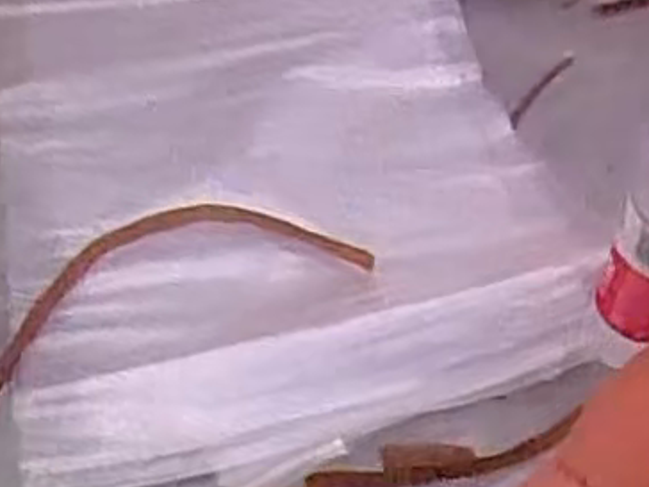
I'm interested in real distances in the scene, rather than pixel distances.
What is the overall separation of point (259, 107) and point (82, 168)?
0.133m

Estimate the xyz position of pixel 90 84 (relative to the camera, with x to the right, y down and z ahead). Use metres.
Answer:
(-0.174, -0.118, 0.870)

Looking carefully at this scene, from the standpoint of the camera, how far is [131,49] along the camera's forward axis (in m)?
0.922

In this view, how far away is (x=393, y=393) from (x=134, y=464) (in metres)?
0.152

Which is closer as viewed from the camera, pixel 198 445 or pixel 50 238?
pixel 198 445

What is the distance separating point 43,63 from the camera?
2.995ft

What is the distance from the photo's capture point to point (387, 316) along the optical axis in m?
0.684

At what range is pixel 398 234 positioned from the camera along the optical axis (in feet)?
2.567

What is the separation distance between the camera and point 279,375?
662 millimetres

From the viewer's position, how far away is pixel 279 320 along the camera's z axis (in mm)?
713

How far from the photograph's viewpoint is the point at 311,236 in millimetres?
770

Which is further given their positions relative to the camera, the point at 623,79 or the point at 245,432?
the point at 623,79

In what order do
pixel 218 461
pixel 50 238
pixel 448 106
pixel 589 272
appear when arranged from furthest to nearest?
pixel 448 106, pixel 50 238, pixel 589 272, pixel 218 461

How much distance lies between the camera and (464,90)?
0.891 meters

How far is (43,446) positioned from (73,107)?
0.301 metres

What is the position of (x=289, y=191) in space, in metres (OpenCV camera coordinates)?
(-0.024, -0.035, 0.788)

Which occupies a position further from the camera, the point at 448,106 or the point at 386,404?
the point at 448,106

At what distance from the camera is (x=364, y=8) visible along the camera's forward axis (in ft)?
3.054

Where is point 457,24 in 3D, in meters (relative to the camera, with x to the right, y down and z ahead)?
(0.109, -0.179, 0.933)

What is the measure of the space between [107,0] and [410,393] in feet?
1.522

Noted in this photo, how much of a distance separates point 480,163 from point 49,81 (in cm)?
33.0

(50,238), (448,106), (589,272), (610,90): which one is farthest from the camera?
(610,90)

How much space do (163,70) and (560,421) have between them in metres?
0.418
